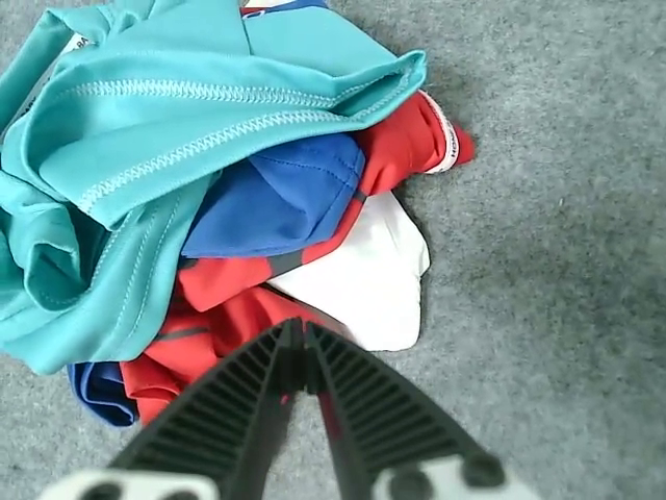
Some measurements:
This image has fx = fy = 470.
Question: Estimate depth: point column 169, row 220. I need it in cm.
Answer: 18.8 centimeters.

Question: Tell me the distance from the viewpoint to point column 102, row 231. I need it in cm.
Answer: 21.2 centimeters.

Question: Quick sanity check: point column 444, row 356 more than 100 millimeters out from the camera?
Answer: Yep.

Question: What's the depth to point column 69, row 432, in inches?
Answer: 11.4 inches.

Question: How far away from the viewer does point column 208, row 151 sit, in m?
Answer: 0.169 meters.

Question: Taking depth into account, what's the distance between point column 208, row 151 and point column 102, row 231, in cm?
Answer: 7.8 centimeters.

